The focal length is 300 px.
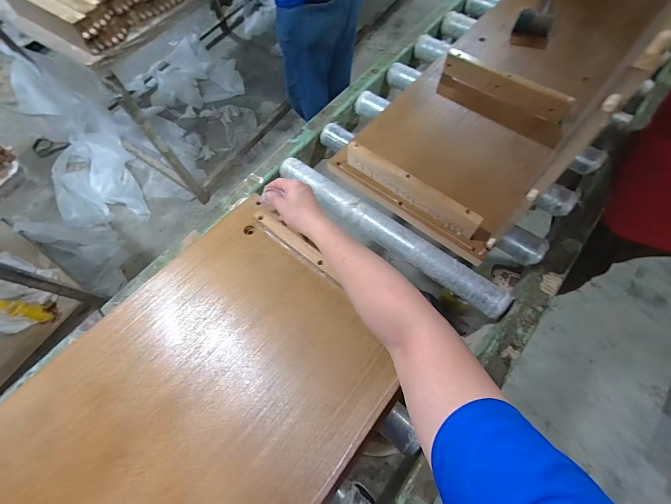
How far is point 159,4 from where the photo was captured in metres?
0.90

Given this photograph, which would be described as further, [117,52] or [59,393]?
[117,52]

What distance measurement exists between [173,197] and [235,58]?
110.0cm

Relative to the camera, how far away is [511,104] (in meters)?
0.73

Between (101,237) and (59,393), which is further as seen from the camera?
(101,237)

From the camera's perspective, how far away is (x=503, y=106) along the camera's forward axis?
74.8cm

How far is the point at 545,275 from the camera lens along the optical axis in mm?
599

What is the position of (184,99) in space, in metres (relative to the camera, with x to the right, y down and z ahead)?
(-0.968, -0.975, 1.941)

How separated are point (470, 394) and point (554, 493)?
0.260 feet

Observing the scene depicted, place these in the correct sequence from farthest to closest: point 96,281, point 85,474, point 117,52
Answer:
point 96,281, point 117,52, point 85,474

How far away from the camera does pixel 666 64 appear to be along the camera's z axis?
2.525 ft

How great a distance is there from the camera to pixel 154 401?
0.40 metres

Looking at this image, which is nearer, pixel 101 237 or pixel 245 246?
pixel 245 246

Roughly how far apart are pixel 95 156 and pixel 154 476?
1931 millimetres

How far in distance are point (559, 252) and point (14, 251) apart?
2.10 metres

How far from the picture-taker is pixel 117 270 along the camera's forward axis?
4.733ft

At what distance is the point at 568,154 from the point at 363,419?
405 mm

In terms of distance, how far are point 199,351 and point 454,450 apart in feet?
1.18

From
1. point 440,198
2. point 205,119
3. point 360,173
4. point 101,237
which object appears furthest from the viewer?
point 205,119

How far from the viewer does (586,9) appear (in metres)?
0.81

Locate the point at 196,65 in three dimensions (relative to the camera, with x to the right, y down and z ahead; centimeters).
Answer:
(-92.5, -123.5, 201.5)

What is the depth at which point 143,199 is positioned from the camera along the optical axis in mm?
1631

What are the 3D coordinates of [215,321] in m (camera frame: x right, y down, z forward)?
(-0.181, 0.104, 0.454)
